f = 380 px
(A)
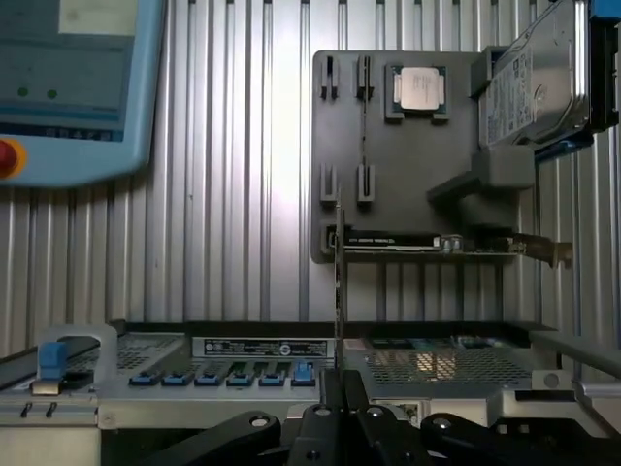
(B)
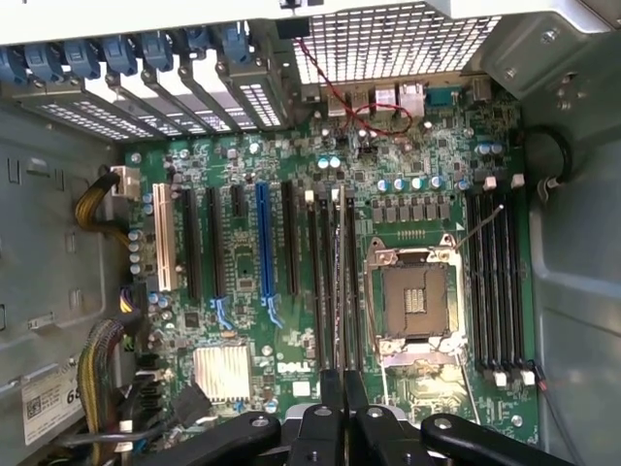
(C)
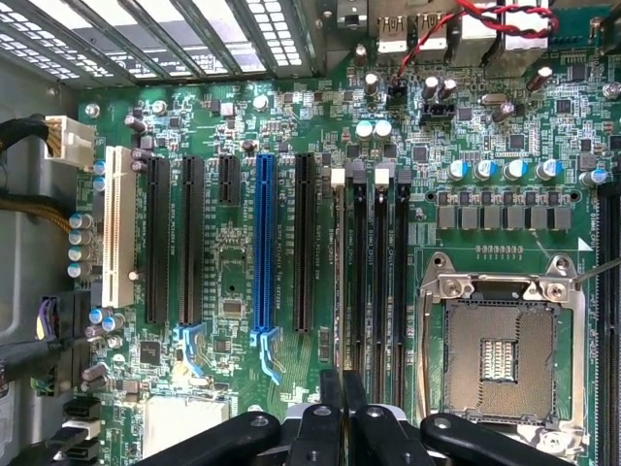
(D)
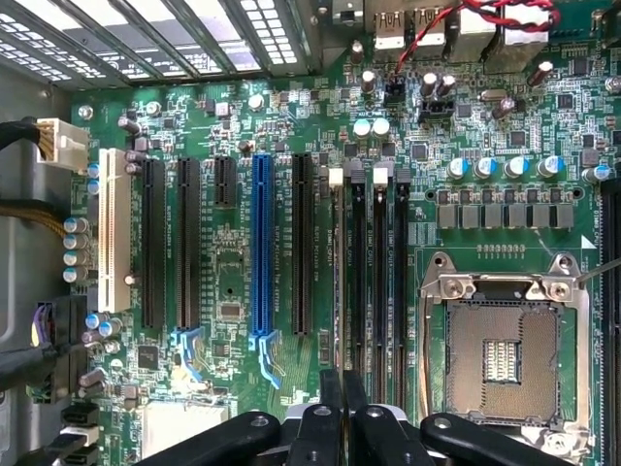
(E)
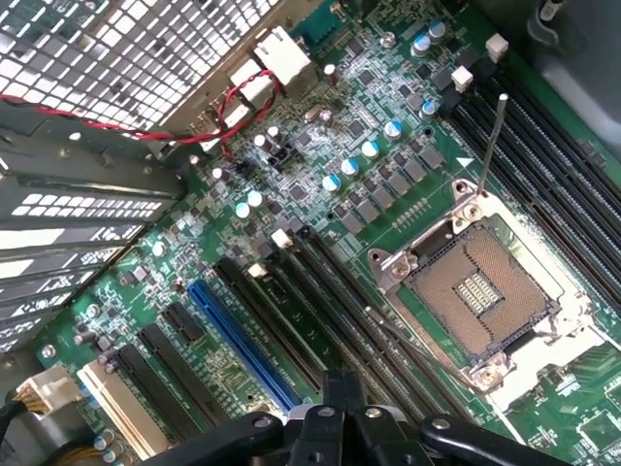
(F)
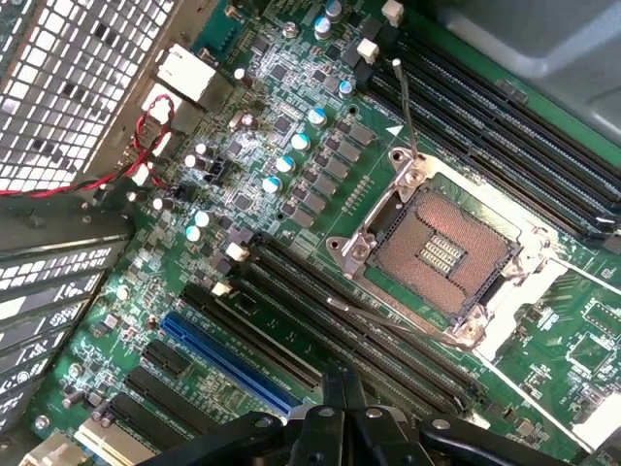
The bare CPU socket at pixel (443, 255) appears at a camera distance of 199 millimeters.
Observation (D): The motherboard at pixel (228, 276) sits 204 millimeters from the camera.
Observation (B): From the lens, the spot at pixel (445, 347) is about 300 millimeters away.
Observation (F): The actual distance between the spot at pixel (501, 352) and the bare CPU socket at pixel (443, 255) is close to 61 millimeters.
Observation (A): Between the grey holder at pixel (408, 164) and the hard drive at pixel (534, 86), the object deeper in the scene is the grey holder.
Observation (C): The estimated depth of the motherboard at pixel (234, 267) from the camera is 207 millimeters.
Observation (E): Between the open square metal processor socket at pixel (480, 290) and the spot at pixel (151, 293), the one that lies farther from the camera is the spot at pixel (151, 293).
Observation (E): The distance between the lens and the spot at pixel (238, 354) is 210 millimeters.
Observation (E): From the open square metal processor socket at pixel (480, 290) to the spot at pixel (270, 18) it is 167 millimeters.
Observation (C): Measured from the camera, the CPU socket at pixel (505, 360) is 184 millimeters away.
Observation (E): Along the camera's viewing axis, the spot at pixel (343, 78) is 203 millimeters out.
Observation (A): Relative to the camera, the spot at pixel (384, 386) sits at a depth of 236 millimeters.
